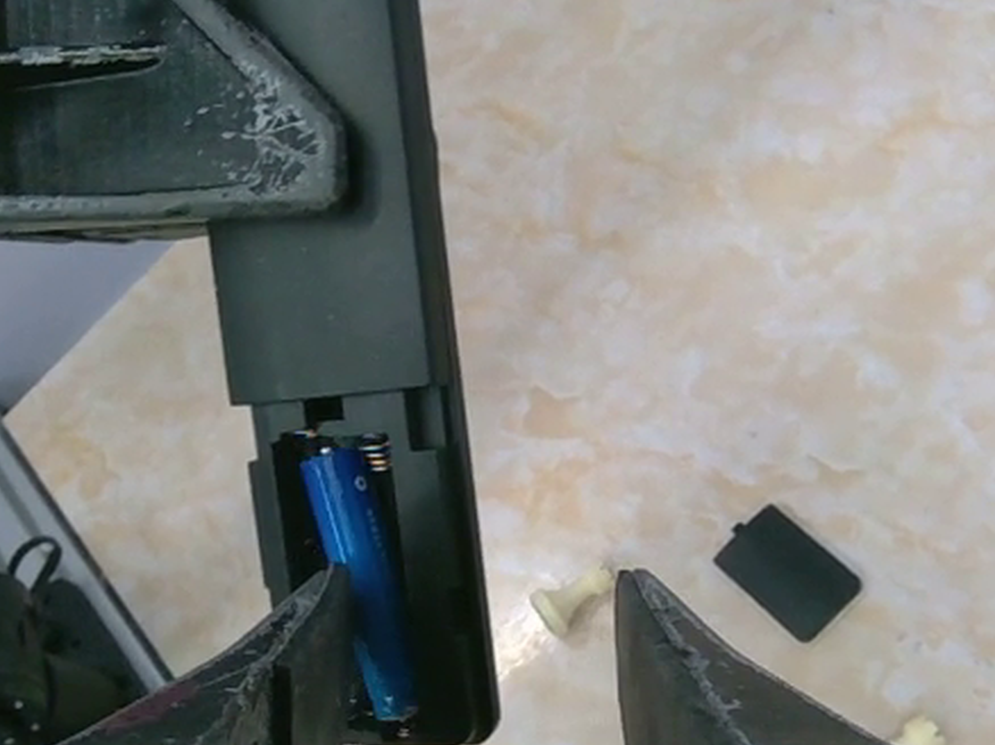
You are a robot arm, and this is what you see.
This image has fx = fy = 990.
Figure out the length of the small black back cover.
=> 58 mm
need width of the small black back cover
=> 37 mm
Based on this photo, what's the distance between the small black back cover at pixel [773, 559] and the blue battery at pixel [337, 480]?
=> 333 mm
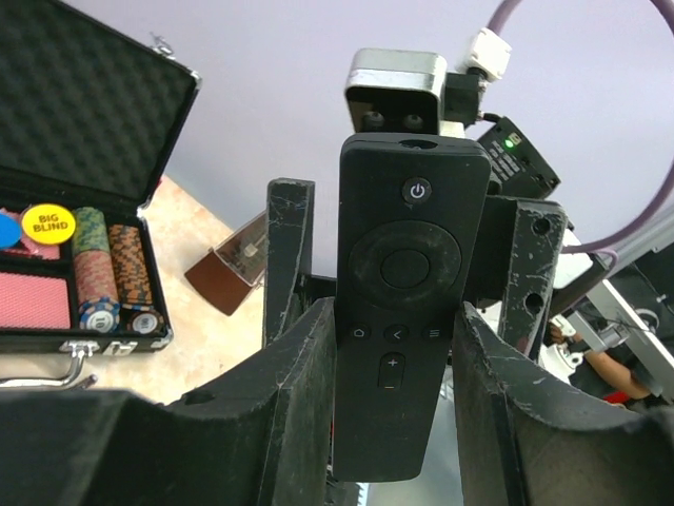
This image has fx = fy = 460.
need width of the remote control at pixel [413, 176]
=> 36 mm
